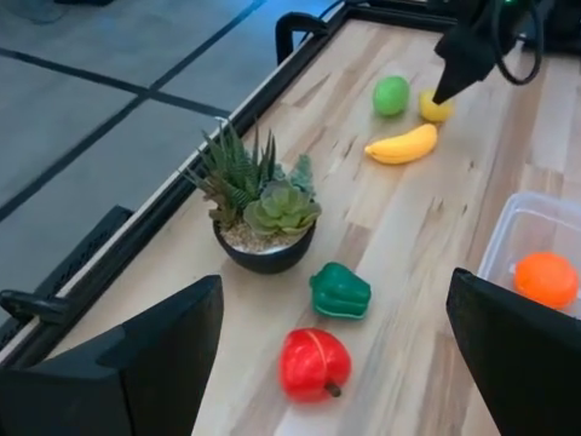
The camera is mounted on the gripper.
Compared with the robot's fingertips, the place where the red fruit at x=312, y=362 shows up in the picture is lower.
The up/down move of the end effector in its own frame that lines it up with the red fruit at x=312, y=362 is 15 cm down.
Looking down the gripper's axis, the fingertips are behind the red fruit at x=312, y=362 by 15 cm.
